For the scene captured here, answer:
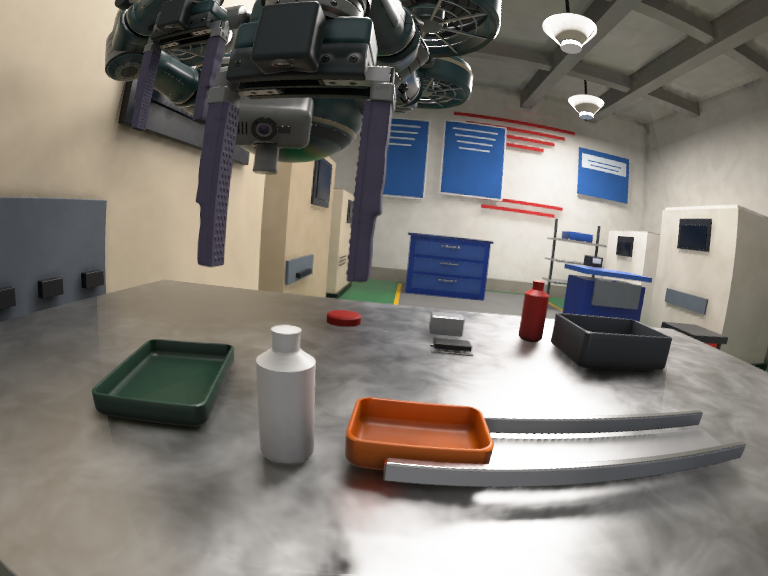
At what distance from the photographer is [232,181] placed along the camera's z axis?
138.0 cm

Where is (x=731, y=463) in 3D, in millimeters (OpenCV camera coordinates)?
(294, 149, 182)

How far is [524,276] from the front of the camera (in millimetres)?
7037

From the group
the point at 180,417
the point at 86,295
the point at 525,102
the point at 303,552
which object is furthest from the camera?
the point at 525,102

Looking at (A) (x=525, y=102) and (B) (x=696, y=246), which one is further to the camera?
(A) (x=525, y=102)

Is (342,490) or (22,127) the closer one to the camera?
(342,490)

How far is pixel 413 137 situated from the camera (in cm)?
666.0

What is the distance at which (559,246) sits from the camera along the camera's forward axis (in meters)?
6.884

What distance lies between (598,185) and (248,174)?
288.29 inches

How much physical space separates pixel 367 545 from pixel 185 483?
111mm

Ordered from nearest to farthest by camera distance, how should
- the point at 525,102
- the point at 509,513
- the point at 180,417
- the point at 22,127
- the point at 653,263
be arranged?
the point at 509,513 → the point at 180,417 → the point at 22,127 → the point at 653,263 → the point at 525,102

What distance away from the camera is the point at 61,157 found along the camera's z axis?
53.2 cm

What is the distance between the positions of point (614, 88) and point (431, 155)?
147.17 inches

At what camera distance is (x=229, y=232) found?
1.420 meters

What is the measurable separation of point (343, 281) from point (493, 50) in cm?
432.1

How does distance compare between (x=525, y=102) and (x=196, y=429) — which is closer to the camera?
(x=196, y=429)

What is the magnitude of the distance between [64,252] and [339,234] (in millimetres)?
4341

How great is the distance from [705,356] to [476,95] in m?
7.384

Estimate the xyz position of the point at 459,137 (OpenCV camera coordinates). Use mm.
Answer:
(1468, -2926, 6592)

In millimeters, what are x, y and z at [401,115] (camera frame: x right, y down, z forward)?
(349, -3436, 6723)

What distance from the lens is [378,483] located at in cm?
20.1

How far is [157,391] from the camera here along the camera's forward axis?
0.264m

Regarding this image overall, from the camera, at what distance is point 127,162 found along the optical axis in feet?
2.482
